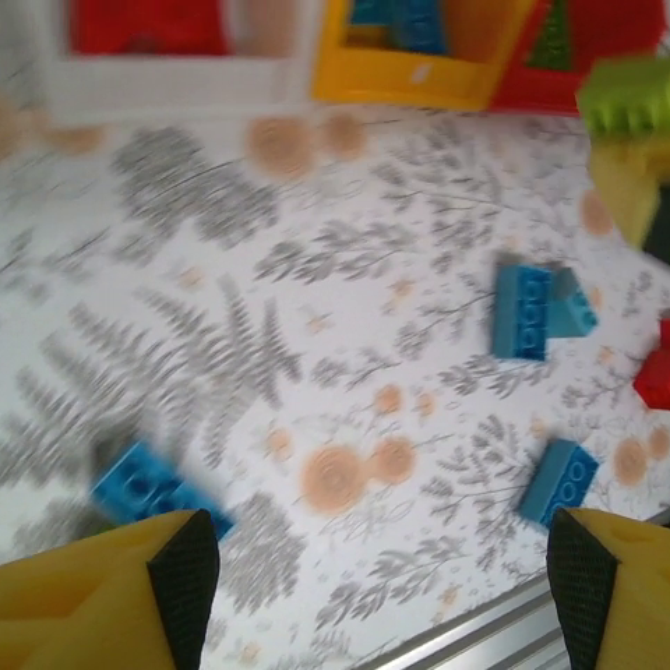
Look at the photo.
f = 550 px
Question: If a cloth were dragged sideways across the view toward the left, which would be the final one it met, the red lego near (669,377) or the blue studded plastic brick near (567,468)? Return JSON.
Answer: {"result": "the blue studded plastic brick"}

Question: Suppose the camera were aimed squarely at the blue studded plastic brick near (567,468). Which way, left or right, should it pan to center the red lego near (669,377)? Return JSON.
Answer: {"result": "right"}

